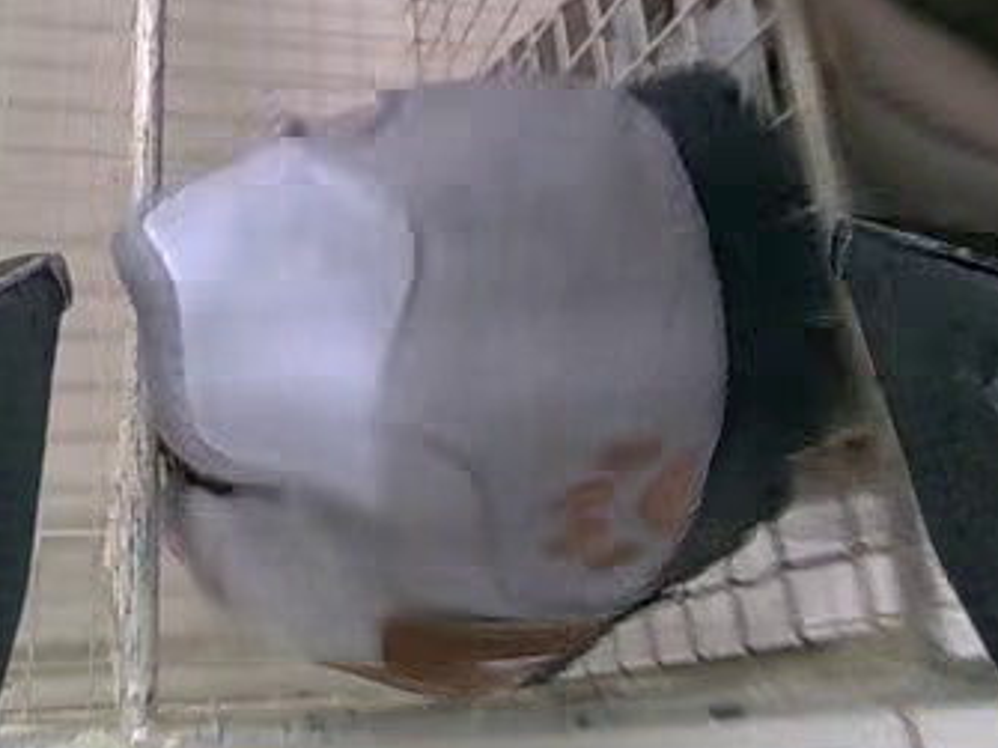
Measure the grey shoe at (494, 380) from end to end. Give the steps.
Actual size ≈ 6.5 cm
Endpoints: (159, 441), (830, 321)
Size in the image = √((830 - 159)² + (441 - 321)²) = 682 px
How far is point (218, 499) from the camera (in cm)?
10.5
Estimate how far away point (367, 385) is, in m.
0.096
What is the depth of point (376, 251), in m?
0.099
